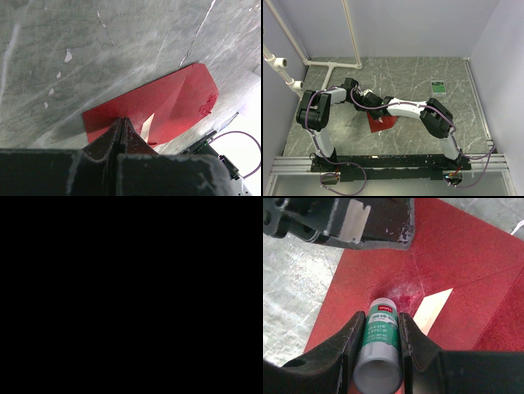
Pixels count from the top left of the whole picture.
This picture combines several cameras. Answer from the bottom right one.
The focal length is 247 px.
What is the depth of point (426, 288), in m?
0.161
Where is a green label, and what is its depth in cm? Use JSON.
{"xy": [380, 331], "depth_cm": 11.6}
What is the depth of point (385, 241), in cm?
11.8
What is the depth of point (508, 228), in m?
0.152
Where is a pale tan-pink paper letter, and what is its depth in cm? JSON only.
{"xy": [432, 311], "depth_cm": 16.6}
